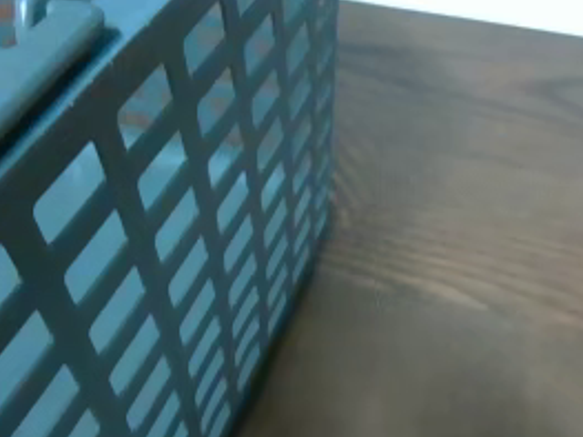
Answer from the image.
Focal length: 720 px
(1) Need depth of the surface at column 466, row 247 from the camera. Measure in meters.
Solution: approx. 0.473 meters
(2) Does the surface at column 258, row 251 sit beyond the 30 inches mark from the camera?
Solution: no
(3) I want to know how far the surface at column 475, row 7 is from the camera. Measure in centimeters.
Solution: approx. 67.4 centimeters
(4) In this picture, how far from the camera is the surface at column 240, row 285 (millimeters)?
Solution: approx. 323 millimeters
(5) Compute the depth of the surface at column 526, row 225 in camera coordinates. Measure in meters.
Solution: approx. 0.482 meters
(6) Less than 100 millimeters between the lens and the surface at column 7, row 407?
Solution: no
